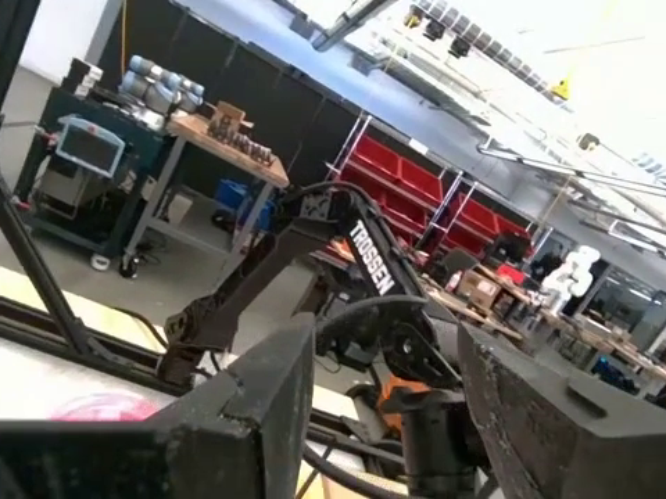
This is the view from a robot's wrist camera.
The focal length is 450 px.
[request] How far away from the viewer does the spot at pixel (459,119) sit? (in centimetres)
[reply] 512.5 cm
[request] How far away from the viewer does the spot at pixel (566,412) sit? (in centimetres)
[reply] 6.2 cm
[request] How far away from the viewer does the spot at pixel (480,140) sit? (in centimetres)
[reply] 519.7 cm
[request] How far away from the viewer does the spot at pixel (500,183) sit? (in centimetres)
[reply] 521.7 cm
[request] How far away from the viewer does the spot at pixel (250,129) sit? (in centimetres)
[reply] 354.0 cm
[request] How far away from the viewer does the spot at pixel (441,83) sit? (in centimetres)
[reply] 475.1 cm
